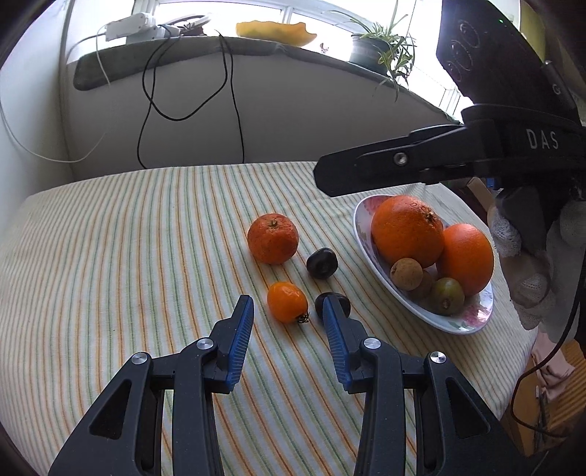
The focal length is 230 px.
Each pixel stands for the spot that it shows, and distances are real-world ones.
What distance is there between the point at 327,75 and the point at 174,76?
32.7 cm

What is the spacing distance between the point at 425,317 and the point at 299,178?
22.5 centimetres

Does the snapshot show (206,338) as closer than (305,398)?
Yes

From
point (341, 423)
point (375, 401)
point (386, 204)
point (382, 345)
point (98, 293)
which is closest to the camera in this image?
point (375, 401)

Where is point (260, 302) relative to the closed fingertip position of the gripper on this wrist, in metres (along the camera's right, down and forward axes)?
(-0.019, 0.006, 0.022)

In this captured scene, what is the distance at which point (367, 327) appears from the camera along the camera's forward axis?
0.150 meters

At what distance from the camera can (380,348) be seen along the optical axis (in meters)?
0.074

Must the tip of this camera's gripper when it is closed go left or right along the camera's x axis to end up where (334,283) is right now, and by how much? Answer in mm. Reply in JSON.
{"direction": "right", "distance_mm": 37}

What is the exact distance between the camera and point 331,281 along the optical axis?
18.0 centimetres

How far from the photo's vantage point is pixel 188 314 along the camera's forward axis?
0.134 m

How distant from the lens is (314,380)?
0.117 meters

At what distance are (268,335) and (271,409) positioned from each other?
4.8cm

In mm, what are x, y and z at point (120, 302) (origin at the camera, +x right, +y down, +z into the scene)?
(-119, 42, 123)

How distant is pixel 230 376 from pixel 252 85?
0.482 m

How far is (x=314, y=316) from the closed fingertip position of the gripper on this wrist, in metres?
0.033

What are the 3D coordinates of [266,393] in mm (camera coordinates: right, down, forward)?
(-12, 85, 107)

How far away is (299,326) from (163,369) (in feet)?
0.316

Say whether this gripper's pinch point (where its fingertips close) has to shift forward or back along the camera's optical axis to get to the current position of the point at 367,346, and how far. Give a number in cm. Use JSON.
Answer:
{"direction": "back", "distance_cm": 5.5}

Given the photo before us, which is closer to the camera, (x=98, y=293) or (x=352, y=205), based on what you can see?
(x=98, y=293)

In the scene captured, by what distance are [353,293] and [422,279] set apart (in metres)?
0.059

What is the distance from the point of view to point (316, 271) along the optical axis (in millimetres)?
170

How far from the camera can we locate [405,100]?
0.501 metres

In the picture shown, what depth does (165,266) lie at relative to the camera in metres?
0.154

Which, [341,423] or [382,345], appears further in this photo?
[341,423]

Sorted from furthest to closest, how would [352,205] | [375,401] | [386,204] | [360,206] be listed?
[352,205]
[360,206]
[386,204]
[375,401]

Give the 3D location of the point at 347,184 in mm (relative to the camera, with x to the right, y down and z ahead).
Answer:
(24, -25, 90)

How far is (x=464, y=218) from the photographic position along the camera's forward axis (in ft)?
1.091
